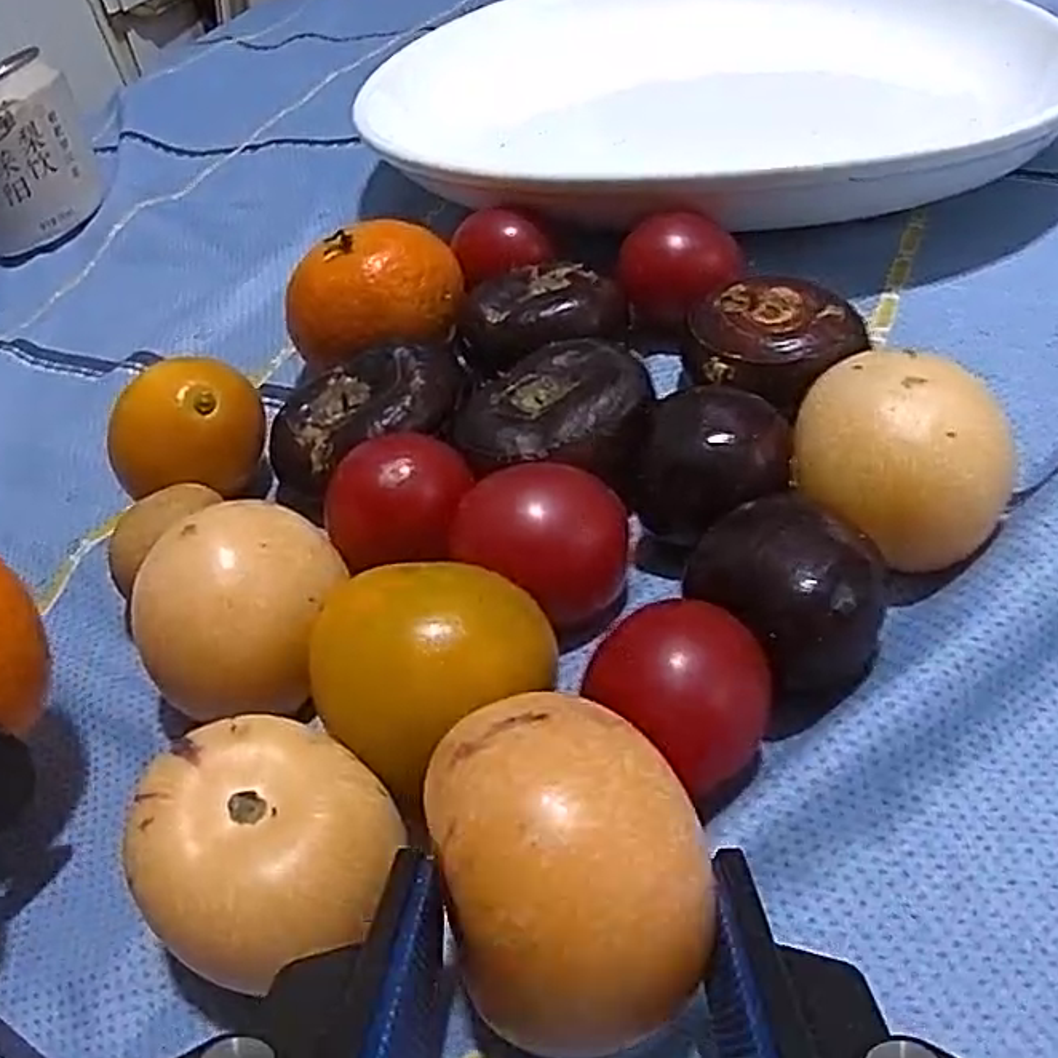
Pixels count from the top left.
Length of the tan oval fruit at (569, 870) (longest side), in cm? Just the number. 4.3
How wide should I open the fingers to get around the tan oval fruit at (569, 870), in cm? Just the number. 3.0
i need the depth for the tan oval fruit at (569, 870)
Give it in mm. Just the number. 102
